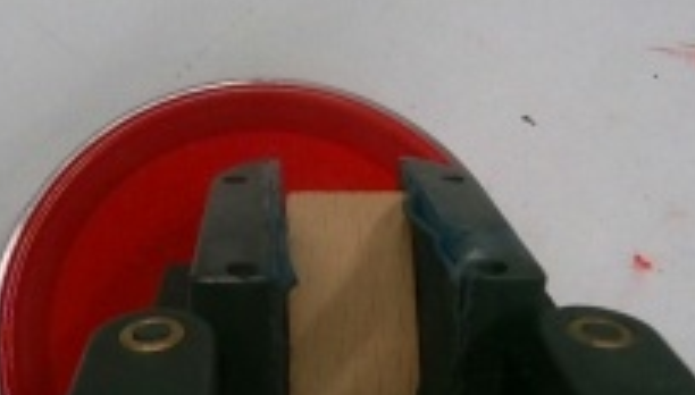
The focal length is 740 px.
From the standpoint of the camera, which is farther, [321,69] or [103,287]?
[321,69]

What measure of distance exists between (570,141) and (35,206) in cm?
9.1

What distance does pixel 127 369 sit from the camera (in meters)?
0.07

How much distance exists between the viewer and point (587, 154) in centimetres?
13.6

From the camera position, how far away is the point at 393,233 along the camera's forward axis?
9.7 centimetres

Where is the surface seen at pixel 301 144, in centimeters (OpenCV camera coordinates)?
(-0.7, -0.8, 11.7)

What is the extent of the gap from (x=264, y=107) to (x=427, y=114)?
0.109 ft

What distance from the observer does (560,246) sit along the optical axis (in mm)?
130

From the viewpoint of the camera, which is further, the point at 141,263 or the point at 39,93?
the point at 39,93

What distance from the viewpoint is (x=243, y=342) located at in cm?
7.8

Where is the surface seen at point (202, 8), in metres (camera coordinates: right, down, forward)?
(-0.027, -0.034, 0.138)

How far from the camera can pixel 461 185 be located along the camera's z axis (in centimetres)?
9.7

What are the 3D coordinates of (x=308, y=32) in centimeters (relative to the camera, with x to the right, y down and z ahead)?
(-0.7, -3.0, 13.9)

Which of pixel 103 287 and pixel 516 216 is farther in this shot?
pixel 516 216

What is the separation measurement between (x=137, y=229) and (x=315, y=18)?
0.05 metres

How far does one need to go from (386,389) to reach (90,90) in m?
0.08

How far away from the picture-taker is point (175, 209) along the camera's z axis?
0.11 metres

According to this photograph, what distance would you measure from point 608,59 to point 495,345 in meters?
0.08

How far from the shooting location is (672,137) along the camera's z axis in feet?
0.46

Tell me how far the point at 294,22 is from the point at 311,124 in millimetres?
31

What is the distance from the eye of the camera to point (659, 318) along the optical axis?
0.13 m
